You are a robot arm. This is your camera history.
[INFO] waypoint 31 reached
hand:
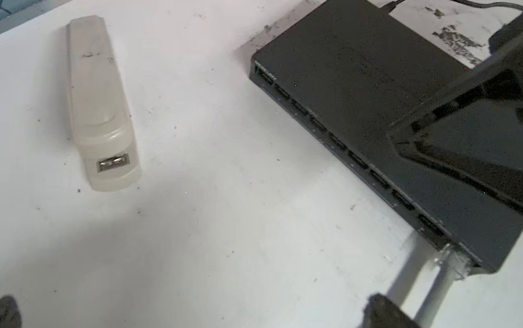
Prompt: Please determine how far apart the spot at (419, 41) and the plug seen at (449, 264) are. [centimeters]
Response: 13.0

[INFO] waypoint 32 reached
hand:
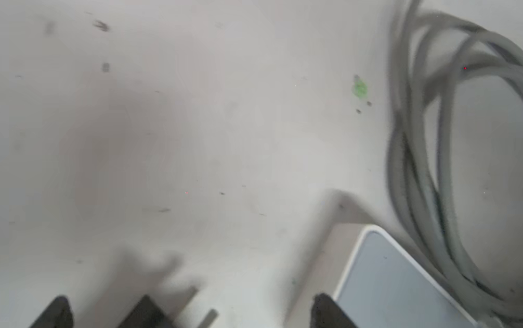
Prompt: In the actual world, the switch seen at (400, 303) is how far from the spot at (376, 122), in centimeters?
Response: 9.5

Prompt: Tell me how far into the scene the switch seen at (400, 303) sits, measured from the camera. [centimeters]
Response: 19.6

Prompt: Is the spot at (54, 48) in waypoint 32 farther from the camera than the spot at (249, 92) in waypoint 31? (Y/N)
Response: N

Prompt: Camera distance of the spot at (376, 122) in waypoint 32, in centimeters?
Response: 23.6

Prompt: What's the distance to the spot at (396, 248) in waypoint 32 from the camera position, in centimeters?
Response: 19.9

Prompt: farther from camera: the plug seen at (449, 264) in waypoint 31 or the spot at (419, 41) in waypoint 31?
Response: spot at (419, 41) in waypoint 31

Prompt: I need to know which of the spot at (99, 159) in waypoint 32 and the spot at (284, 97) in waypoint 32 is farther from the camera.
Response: spot at (284, 97) in waypoint 32

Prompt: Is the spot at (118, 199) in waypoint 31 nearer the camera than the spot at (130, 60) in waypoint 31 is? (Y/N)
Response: Y

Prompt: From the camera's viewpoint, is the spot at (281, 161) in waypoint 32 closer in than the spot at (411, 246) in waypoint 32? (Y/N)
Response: Y

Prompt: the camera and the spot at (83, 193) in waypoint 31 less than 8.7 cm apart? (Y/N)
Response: N

